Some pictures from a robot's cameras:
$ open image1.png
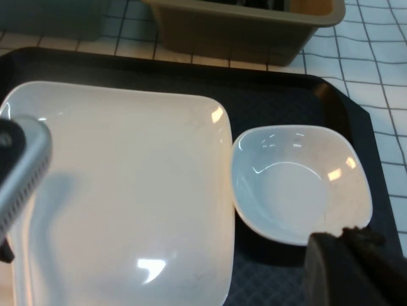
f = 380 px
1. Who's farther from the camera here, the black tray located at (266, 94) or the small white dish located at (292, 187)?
the black tray
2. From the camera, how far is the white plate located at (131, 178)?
about 38.0 centimeters
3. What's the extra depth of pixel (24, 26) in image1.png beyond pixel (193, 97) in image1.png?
about 6.4 centimeters
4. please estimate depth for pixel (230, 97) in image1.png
about 45.7 centimeters
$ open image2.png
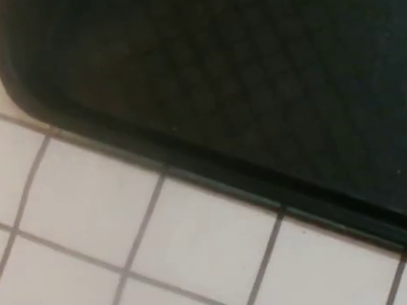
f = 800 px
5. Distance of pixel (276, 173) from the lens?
about 30.3 centimeters
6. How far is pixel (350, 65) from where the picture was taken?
about 30.1 centimeters
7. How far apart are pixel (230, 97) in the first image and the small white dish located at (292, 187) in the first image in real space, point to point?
about 13.7 centimeters
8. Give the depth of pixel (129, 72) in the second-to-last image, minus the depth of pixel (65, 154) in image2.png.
13.8 centimeters
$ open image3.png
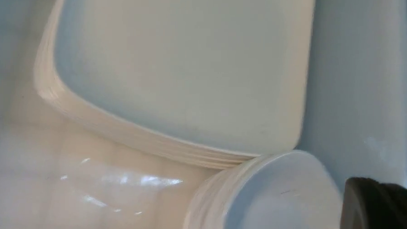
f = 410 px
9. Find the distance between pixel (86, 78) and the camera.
about 33.8 centimeters
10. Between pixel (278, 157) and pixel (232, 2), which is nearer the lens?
pixel (278, 157)
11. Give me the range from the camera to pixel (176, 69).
about 38.7 centimeters
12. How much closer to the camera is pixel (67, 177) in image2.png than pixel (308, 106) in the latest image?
10.7 centimeters
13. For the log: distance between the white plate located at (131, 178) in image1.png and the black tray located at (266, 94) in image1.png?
about 19.5 centimeters
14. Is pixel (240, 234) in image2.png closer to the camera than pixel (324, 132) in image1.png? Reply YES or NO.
YES
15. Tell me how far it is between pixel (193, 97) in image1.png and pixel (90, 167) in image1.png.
about 13.0 centimeters
